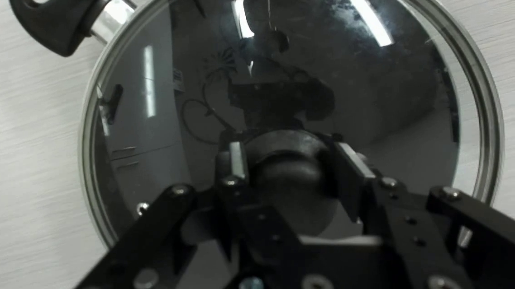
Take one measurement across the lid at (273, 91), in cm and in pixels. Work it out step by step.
Real size ≈ 24.9 cm
Edge pixels: (85, 114), (485, 67)
Size in pixels = √((485 - 85)² + (114 - 67)²) = 403 px
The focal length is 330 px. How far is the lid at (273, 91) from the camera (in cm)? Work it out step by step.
Depth = focal length · real size / size in pixels = 330 · 24.9 / 403 = 20.4 cm
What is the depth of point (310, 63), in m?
0.215
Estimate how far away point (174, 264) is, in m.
0.105
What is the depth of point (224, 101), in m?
0.227
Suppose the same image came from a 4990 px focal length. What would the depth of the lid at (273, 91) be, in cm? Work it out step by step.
Depth = focal length · real size / size in pixels = 4990 · 24.9 / 403 = 308.3 cm
